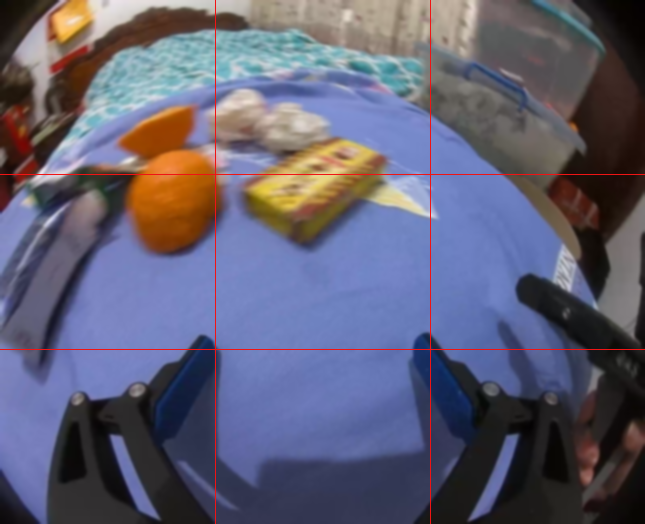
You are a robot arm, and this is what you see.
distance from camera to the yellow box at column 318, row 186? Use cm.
15.6cm

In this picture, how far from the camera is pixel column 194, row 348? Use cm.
9.4cm

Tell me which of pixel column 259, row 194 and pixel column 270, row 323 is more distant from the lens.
pixel column 259, row 194

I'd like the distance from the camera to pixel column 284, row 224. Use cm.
14.9cm

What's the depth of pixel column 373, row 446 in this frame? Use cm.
9.3cm

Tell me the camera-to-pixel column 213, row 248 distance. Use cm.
14.7cm

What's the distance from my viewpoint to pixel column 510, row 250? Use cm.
18.5cm

